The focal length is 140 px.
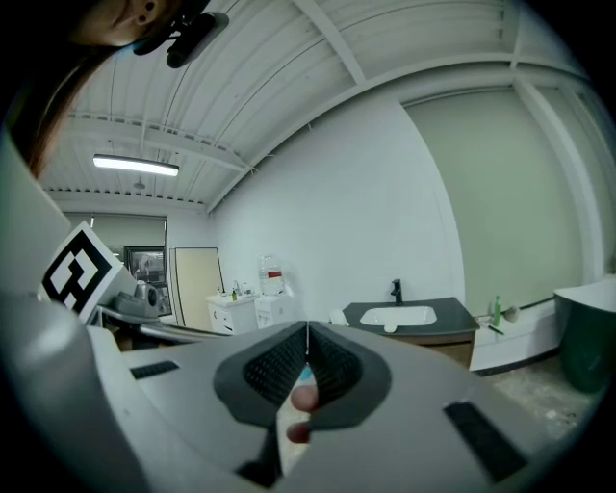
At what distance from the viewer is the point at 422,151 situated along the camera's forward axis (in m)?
0.799

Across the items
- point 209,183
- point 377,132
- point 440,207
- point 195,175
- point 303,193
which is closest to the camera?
point 440,207

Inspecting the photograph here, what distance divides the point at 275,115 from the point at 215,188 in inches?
73.50

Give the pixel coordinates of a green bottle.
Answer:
(498, 311)

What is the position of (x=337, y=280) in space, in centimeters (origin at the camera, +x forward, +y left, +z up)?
(120.1, -22.7, -29.1)

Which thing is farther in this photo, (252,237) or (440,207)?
(252,237)

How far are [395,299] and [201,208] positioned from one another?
12.528 feet

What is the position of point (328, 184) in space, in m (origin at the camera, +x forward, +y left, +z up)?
(1.260, -0.166, 0.568)

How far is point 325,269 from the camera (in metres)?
1.270

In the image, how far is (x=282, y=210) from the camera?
5.240 ft

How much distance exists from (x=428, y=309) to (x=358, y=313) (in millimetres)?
447

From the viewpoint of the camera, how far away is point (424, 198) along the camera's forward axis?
81.8cm

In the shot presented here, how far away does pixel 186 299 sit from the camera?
77.97 inches

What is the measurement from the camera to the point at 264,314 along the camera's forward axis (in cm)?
127.2

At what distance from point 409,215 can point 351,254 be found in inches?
20.49

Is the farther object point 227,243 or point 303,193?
point 227,243

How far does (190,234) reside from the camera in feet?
8.268

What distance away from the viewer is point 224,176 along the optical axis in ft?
7.062
